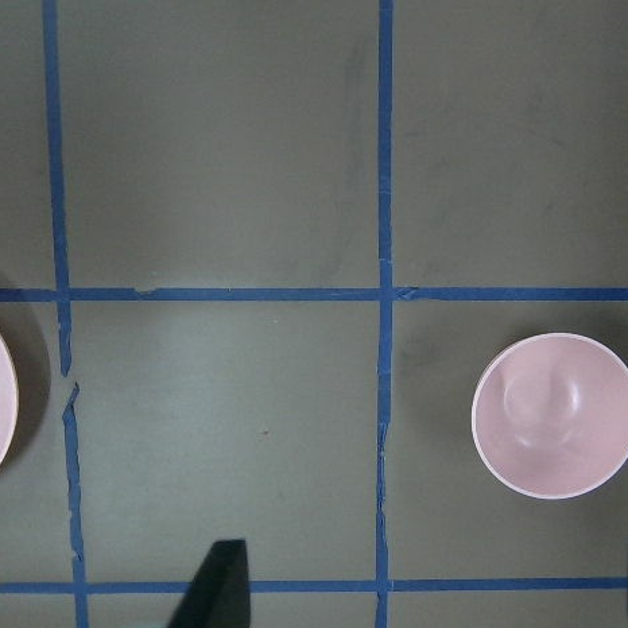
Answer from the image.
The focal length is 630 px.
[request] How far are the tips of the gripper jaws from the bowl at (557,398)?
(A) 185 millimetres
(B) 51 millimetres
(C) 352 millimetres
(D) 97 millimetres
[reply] (C) 352 millimetres
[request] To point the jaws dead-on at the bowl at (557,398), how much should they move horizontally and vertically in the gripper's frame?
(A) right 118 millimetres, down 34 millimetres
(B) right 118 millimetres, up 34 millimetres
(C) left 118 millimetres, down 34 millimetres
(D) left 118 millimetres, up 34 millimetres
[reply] (A) right 118 millimetres, down 34 millimetres
